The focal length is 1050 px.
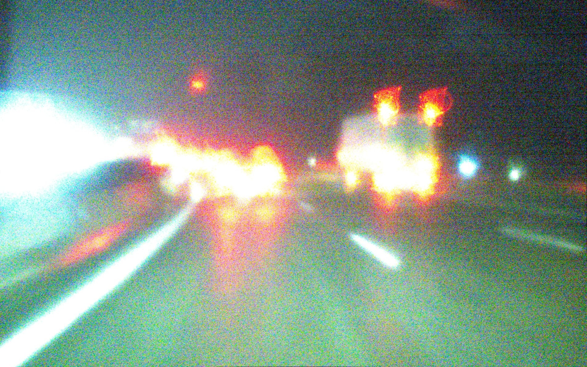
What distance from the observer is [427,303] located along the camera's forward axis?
431 inches

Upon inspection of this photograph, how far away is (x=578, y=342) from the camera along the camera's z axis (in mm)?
8928

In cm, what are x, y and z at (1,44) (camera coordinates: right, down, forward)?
(-393, -182, 1419)

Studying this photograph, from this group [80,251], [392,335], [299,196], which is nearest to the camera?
[392,335]

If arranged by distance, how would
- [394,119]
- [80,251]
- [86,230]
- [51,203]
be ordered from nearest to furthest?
[51,203] < [80,251] < [86,230] < [394,119]

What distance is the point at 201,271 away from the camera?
1401 centimetres

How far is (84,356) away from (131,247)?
382 inches

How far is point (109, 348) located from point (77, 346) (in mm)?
254

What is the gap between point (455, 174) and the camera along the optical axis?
164 ft

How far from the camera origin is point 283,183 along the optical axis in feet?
113

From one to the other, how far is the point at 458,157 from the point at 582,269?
35.7m

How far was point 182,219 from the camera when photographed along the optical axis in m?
26.2

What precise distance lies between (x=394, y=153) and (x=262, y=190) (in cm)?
1676

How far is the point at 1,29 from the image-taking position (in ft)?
46.9

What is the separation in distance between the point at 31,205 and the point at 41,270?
35.6 inches

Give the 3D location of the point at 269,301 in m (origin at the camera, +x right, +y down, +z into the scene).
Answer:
(-0.24, 1.32, 11.50)

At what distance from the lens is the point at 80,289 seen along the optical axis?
1190 cm

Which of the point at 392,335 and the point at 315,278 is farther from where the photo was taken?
the point at 315,278

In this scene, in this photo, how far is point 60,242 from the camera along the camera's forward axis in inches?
624

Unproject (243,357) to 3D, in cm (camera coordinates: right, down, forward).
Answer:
(-37, 136, 810)

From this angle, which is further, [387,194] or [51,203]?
[387,194]

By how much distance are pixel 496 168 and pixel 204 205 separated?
100ft

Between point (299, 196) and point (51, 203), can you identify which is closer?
point (51, 203)
